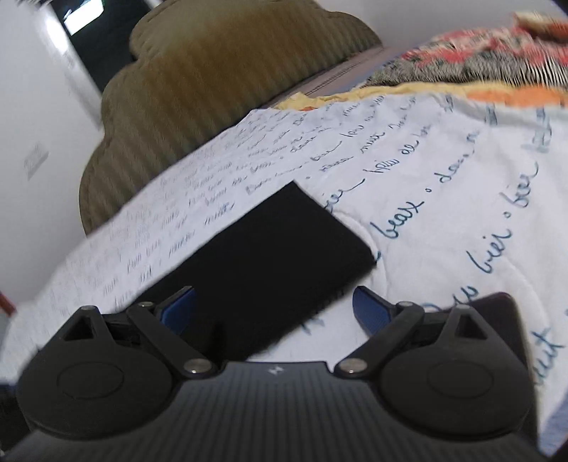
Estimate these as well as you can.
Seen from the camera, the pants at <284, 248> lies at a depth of 185 millimeters.
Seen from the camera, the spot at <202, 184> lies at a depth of 490 millimeters.
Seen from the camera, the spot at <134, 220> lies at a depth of 597 millimeters.
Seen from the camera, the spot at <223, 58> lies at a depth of 1091 millimeters.
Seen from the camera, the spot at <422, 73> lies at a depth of 471 millimeters.
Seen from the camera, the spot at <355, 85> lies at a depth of 681 millimeters.
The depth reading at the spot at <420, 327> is 76 millimeters.
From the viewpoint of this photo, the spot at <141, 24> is 871 millimeters away.
